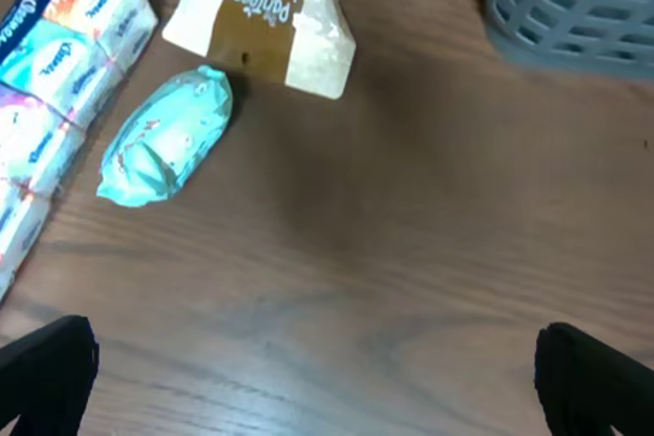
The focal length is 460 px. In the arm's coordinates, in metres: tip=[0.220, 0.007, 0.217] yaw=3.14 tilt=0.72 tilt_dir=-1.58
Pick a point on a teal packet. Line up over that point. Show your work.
Teal packet: pixel (166, 137)
Spot straight below the gripper: (310, 316)
Offset right in the picture ≈ -0.096 m
Offset up in the picture ≈ 0.114 m
Picture right, in the arm's axes = (cos(yaw), sin(yaw)) = (cos(3.14), sin(3.14)) = (-1.000, 0.002)
Picture up, in the arm's axes = (-sin(yaw), cos(yaw)) = (-0.002, -1.000)
Move = offset right · picture right + offset up · picture up = -0.096 · (-1.000, 0.002) + 0.114 · (-0.002, -1.000) = (0.096, -0.114) m
New position = tip + move = (0.220, 0.007) + (0.096, -0.114) = (0.316, -0.107) m
Length of the move = √(0.096² + (-0.114)²) = 0.149 m
Lined up to begin with (within 0.02 m)? 0.149 ≥ 0.02, so no
